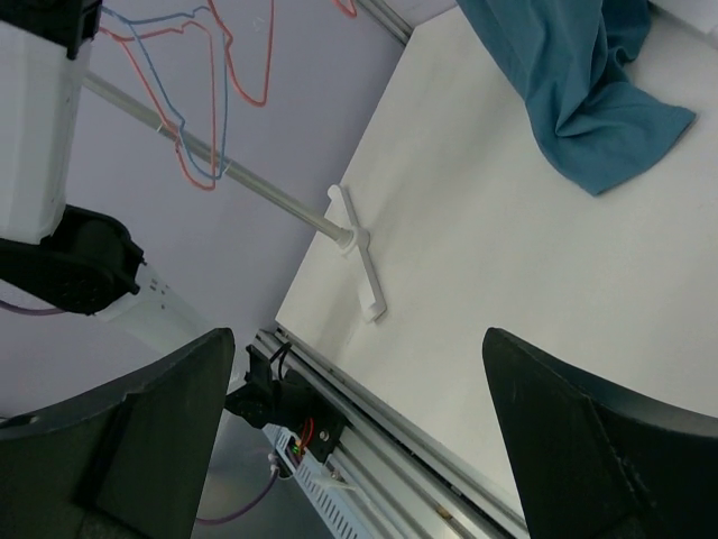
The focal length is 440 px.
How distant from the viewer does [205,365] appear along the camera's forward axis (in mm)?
120

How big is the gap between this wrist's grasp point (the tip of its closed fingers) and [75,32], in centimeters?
31.5

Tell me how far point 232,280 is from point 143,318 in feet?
1.38

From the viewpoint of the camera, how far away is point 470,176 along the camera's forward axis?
23.63 inches

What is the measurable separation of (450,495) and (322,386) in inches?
11.16

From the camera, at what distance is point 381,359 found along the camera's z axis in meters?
0.59

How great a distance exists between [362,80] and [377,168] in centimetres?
26.5

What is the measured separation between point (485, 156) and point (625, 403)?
55.6 cm

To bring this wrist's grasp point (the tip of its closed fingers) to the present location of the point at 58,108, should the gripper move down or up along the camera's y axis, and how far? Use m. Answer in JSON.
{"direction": "up", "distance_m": 0.146}

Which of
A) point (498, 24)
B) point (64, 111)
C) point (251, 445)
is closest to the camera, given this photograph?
point (64, 111)

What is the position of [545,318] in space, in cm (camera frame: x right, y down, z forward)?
(17.7, 4.2, 42.4)

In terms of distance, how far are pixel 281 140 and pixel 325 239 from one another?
0.730 ft

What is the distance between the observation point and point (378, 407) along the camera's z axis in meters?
0.57

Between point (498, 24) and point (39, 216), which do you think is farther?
point (498, 24)

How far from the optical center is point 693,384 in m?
0.31

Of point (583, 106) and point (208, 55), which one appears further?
point (208, 55)

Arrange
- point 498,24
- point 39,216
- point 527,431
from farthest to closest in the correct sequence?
1. point 498,24
2. point 39,216
3. point 527,431

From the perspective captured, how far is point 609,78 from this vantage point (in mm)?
454

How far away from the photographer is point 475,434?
434 mm

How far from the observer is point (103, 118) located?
2.378 ft

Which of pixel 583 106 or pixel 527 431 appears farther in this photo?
pixel 583 106

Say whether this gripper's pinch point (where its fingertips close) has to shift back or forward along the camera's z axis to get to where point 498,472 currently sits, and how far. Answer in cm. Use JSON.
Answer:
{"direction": "forward", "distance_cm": 24.9}

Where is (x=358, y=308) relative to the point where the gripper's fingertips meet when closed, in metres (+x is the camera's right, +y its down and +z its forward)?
(-0.006, 0.033, 0.534)

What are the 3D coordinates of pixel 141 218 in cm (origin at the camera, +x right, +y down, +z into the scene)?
(-39.7, -10.0, 78.2)

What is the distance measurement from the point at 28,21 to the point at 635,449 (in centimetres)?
39.8

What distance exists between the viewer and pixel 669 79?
423mm

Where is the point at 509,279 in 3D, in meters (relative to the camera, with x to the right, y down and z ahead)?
(0.159, 0.005, 0.477)
